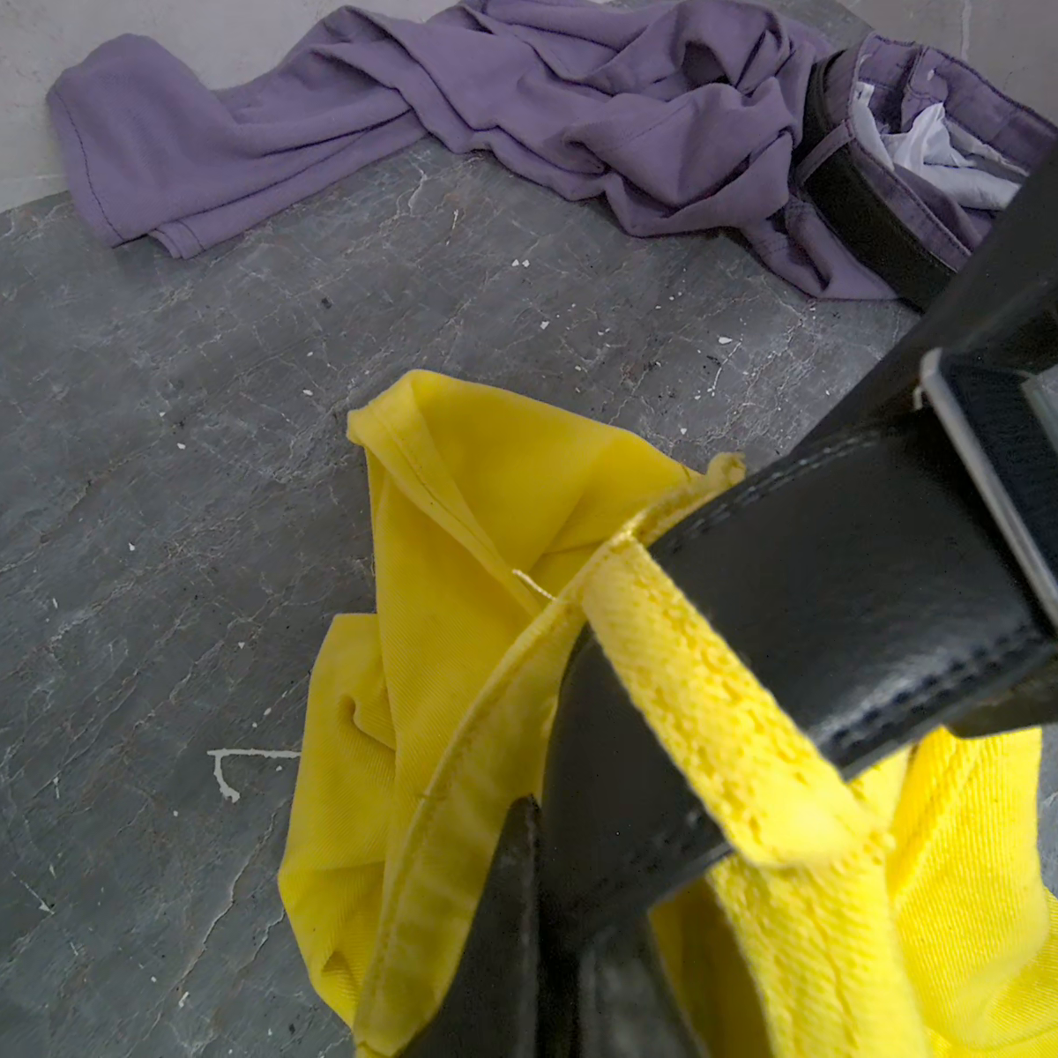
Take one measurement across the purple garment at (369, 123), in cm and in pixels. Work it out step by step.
Real size: about 47.3 cm
Edge pixels: (48, 103), (792, 150)
Apparent size = sqrt((792 - 48)^2 + (150 - 103)^2) = 745 px
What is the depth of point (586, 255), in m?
0.419
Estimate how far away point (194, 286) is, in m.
0.374
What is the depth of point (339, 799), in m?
0.243
